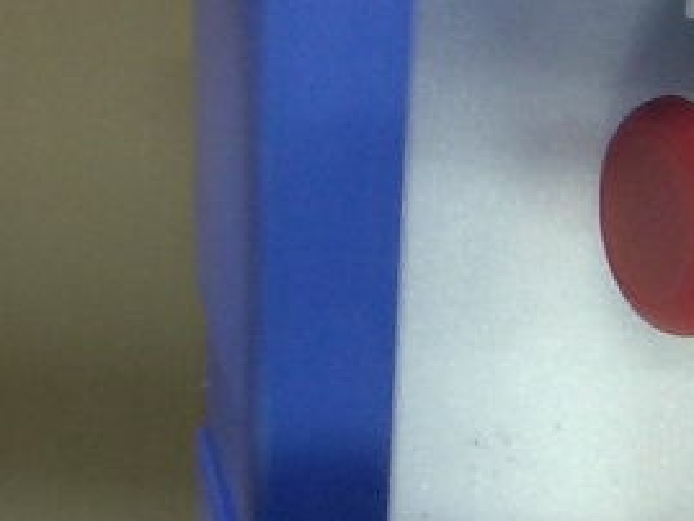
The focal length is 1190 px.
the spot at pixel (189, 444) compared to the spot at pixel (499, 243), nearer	The spot at pixel (499, 243)
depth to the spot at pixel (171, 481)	34 cm
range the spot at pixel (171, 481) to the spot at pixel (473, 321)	13 cm
